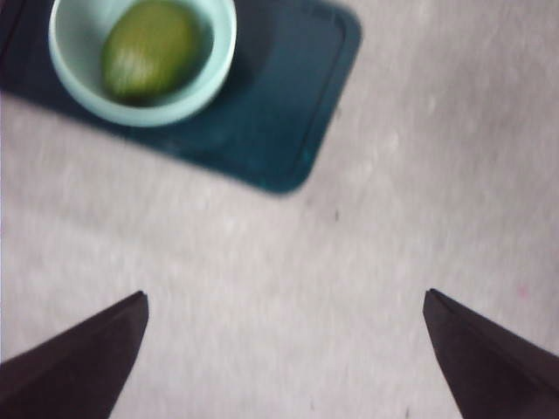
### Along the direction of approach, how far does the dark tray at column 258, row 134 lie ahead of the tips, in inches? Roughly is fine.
8 inches

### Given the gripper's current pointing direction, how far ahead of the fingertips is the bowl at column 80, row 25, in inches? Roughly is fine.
8 inches

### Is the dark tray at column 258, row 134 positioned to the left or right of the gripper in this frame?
left

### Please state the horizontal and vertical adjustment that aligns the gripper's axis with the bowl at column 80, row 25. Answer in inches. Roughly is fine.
6 inches to the left; 4 inches up

